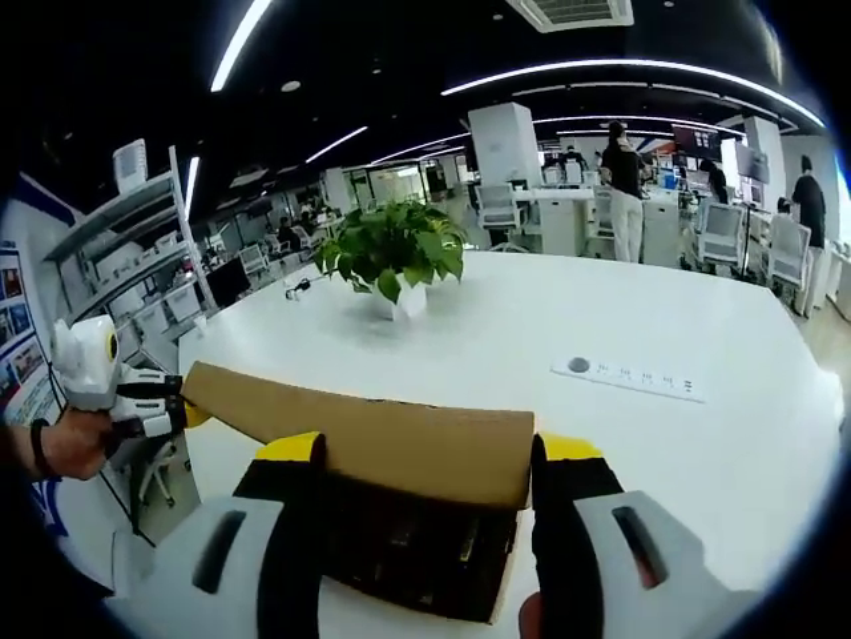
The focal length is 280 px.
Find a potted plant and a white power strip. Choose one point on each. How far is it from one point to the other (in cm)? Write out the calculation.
Potted plant: at (391, 249), depth ≈ 59.5 cm
White power strip: at (628, 378), depth ≈ 36.4 cm
Gap in the image plane ≈ 47.5 cm
Depth gap = 59.5 − 36.4 = 23.1 cm
Distance = √(gap in the image plane² + depth gap²) = √(47.5² + 23.1²) = 52.8 cm
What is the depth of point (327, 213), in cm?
583.8
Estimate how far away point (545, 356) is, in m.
0.473
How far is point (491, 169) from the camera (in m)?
4.892
